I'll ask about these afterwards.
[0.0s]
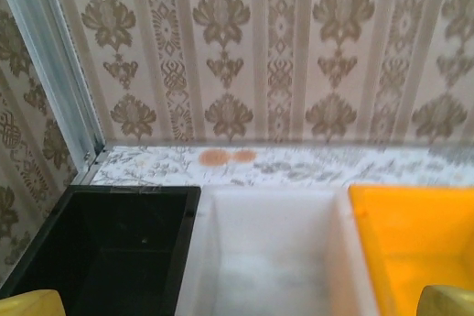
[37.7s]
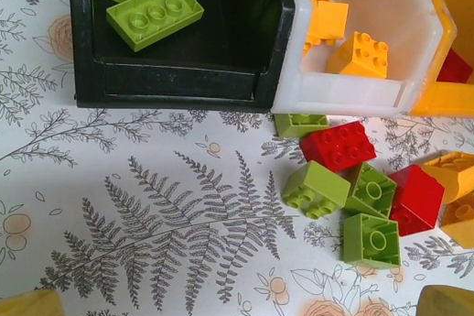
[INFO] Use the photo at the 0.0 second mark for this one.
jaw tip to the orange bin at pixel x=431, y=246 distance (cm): 28.6
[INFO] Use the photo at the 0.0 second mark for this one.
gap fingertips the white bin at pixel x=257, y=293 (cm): 22.8
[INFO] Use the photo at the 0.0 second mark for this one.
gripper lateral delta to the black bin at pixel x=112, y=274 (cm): left by 11.6
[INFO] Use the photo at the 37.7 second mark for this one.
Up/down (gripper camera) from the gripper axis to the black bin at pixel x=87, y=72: up
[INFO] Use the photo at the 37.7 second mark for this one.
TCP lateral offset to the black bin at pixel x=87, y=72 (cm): left by 7.9
